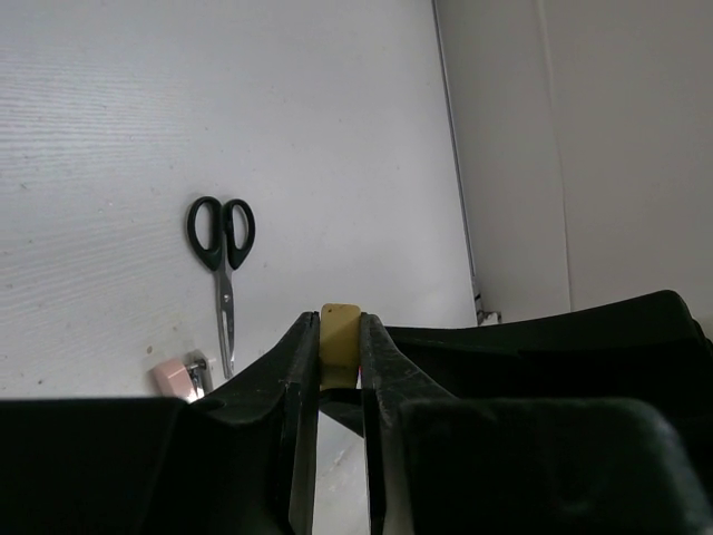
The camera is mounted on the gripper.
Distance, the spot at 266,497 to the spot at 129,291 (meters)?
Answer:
0.296
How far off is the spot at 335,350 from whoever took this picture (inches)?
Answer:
5.1
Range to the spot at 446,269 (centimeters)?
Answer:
70.7
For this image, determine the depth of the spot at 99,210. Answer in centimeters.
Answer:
30.1
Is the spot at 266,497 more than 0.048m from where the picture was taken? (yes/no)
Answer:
yes
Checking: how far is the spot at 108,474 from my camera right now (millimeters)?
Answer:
31
